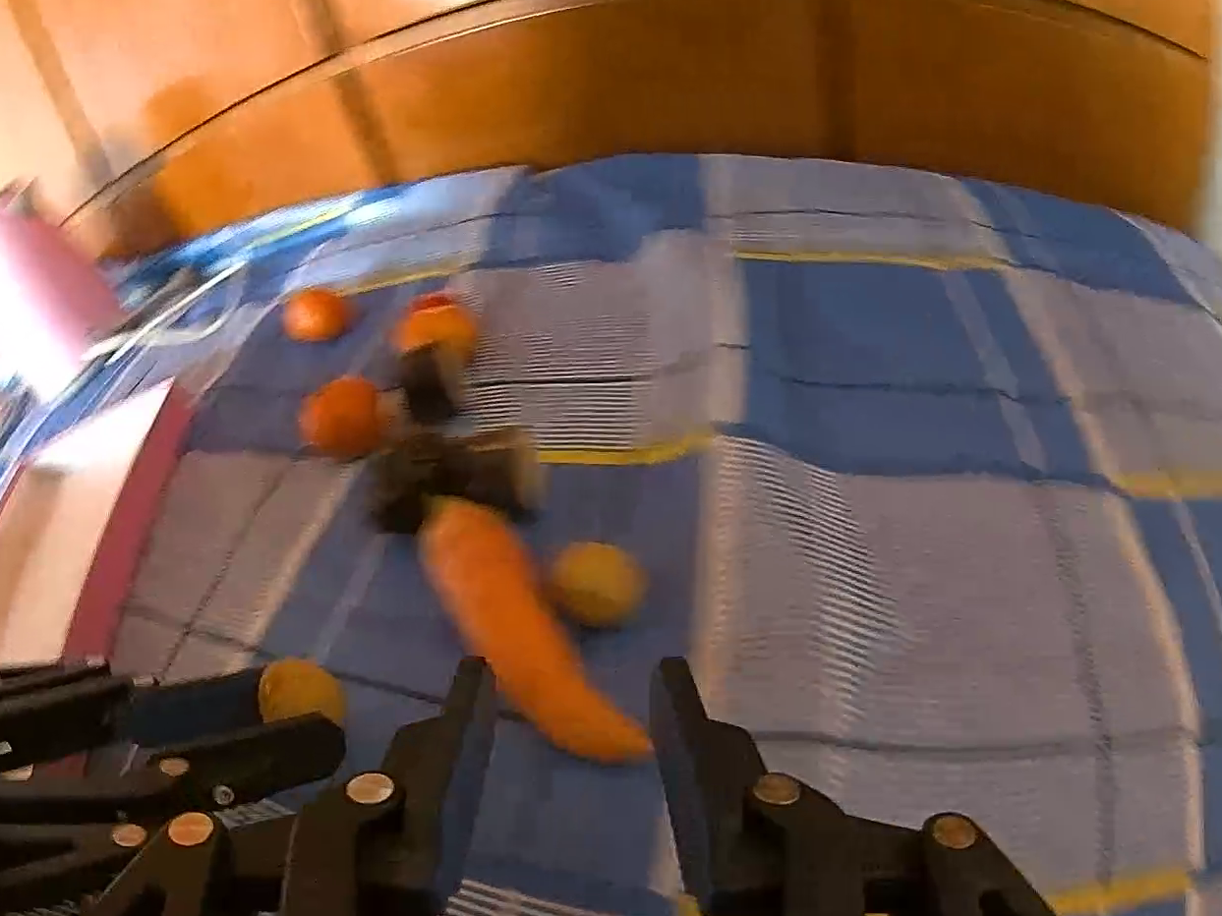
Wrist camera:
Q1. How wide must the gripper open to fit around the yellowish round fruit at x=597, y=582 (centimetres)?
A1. It measures about 2.9 centimetres.

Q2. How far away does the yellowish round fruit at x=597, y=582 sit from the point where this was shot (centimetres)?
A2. Around 17.8 centimetres.

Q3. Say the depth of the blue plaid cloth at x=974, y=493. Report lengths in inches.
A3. It's roughly 7.3 inches from the lens.

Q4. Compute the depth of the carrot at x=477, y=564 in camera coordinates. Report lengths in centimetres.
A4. It's about 18.4 centimetres away.

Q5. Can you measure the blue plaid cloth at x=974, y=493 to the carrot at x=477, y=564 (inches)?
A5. approx 7.0 inches

